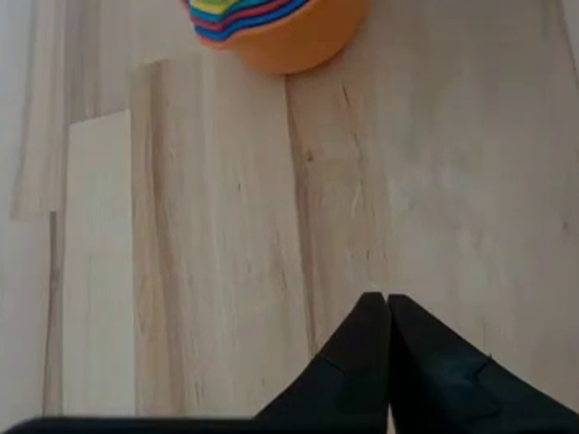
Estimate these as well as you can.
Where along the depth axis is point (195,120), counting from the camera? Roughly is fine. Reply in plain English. Relative to the camera, point (195,120) sits at a depth of 29 cm.
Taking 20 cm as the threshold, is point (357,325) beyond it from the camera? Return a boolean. false
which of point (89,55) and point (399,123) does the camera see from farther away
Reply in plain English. Of point (89,55) and point (399,123), the camera is farther from point (89,55).
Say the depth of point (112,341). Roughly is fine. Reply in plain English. Looking through the camera, point (112,341) is about 28 cm away.
